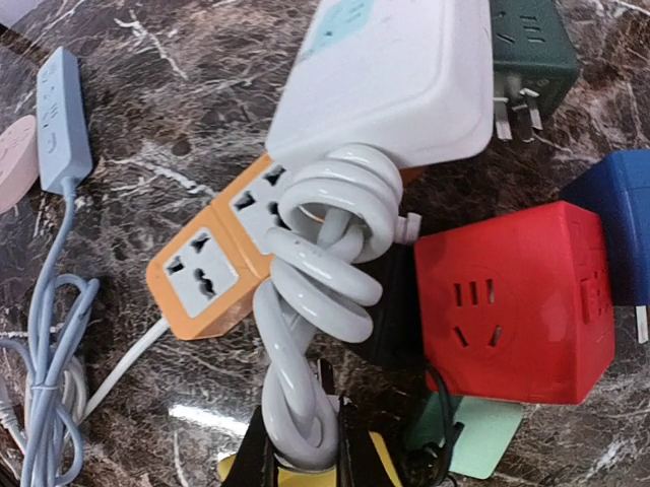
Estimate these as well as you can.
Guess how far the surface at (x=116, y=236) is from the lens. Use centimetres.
Approximately 22.0 cm.

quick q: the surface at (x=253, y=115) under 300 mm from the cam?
Yes

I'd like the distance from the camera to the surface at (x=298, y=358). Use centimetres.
Estimated at 7.9 cm.

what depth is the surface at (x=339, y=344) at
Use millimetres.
Somewhere near 170 mm.

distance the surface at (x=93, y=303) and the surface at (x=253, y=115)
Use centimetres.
I'd say 17.8 cm.

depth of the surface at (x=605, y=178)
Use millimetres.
It's about 100 mm away.

